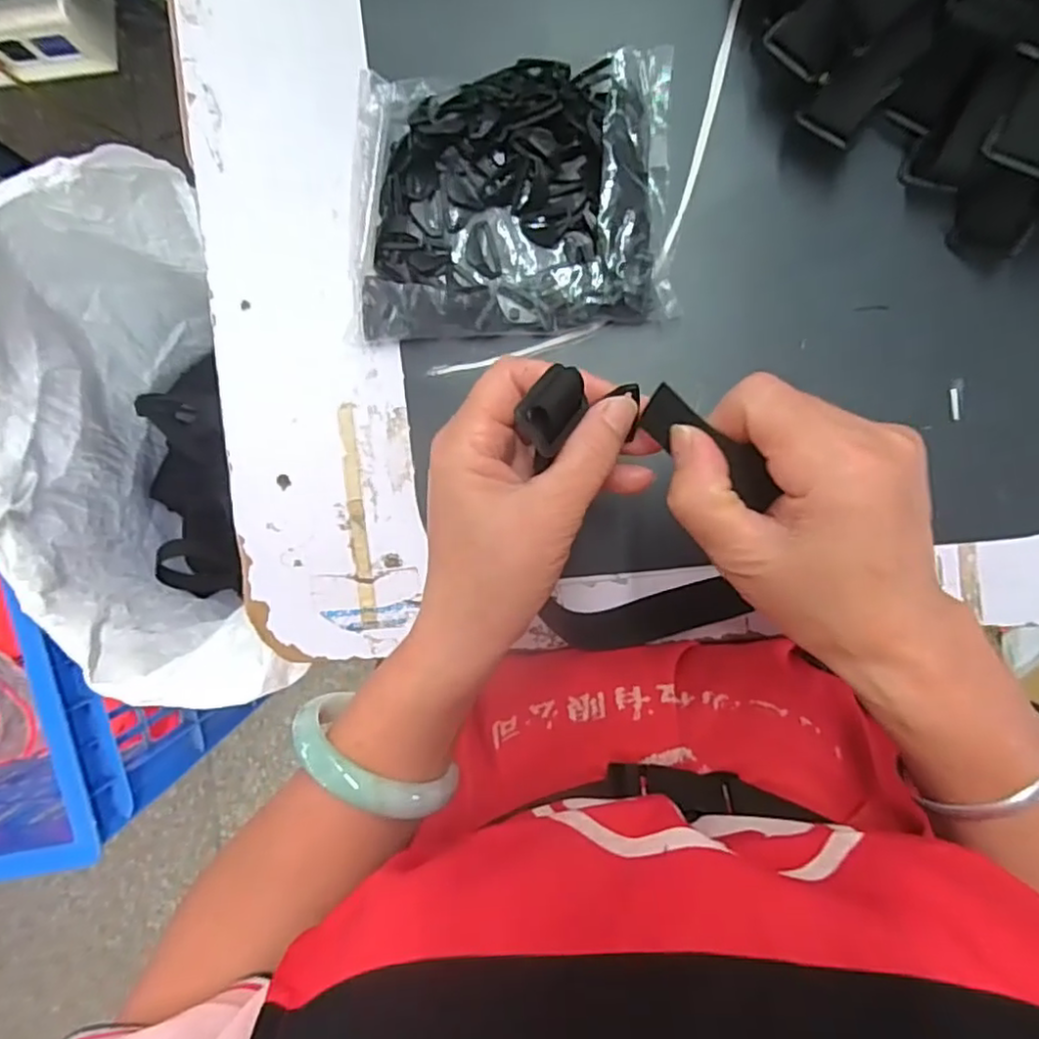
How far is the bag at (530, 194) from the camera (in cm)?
35.7
